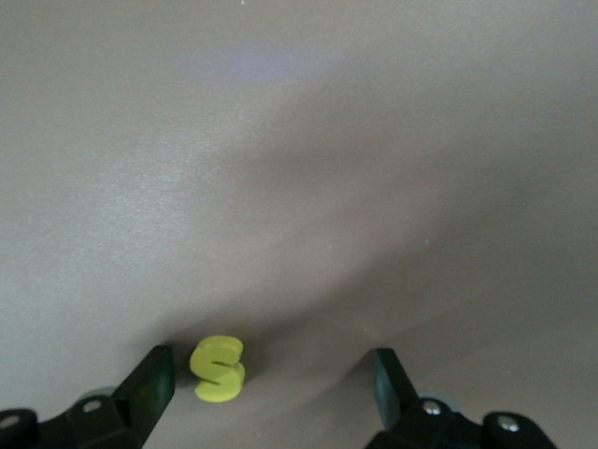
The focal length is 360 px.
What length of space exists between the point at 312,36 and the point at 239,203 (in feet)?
0.22

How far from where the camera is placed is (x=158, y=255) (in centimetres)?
14.3

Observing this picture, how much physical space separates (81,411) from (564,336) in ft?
0.57

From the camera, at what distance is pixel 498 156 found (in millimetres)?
135

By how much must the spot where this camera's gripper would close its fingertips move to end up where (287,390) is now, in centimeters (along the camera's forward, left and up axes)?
(-1.4, -0.5, -0.9)

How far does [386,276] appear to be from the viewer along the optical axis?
14.3 cm

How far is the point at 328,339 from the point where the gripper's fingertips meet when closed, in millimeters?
31

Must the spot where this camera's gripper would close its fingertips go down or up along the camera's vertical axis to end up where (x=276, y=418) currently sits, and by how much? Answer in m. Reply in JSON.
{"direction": "down", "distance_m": 0.022}

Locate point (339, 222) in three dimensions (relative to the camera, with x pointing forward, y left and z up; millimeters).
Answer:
(140, -15, 1)

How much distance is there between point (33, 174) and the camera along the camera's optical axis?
0.14 m

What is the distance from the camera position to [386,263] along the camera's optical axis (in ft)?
0.47

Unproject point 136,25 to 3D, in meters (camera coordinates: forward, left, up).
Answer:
(0.131, 0.060, 0.073)

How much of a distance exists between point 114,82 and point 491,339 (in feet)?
0.58

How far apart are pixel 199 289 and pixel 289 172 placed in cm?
5.9

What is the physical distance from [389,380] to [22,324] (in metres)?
0.15

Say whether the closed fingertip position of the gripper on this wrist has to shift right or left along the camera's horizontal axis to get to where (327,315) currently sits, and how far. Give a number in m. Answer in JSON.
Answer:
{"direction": "right", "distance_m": 0.021}

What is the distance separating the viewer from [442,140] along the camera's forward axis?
0.442 ft

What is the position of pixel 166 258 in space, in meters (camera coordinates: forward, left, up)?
(0.143, 0.053, -0.013)

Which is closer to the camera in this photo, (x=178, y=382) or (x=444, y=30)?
(x=444, y=30)

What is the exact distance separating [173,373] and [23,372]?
0.211 ft

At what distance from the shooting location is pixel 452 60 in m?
0.13

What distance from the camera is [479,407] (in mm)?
150

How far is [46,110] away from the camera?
0.14 metres
